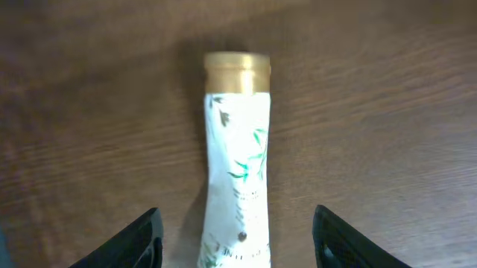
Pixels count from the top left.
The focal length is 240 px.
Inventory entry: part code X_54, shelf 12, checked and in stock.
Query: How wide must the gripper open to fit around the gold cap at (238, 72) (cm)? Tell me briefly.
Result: It measures about 2.7 cm.
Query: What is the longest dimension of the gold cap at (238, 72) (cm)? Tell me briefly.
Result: It's about 4.5 cm long.
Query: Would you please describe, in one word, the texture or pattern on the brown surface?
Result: Streaked
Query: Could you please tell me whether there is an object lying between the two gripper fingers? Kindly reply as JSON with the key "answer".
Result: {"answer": "yes"}
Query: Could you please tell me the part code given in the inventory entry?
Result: X_54
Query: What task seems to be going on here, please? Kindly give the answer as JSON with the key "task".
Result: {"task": "lining up the gripper to pick up the item on the surface"}
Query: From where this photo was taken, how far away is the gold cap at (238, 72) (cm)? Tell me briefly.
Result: It's 15.8 cm away.
